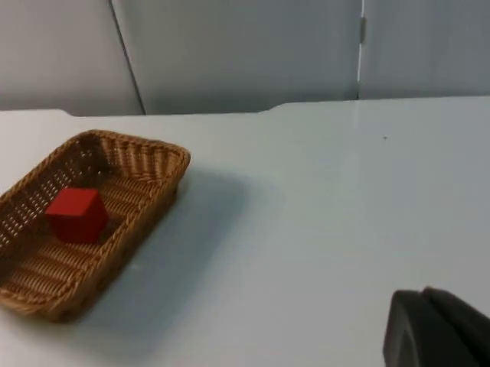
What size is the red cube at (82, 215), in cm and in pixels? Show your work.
Physical size ≈ 7.4 cm
Edge pixels: (47, 215), (107, 215)
Size in the image = 107 - 47 = 60 px
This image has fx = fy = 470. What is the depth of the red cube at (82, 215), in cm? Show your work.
Distance from the camera = focal length × physical size / size in the image = 470 × 7.4 / 60 = 58.0 cm
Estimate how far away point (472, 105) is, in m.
0.789
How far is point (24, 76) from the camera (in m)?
0.884
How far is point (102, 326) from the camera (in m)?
0.516
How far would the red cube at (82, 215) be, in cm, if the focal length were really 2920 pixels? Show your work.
Distance from the camera = focal length × physical size / size in the image = 2920 × 7.4 / 60 = 360.1 cm
